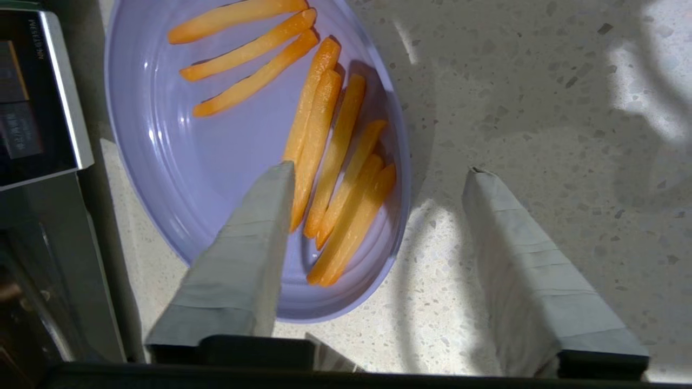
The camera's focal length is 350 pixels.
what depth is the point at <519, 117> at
5 inches
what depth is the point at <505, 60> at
5 inches
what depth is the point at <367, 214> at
7 inches
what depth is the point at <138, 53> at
8 inches
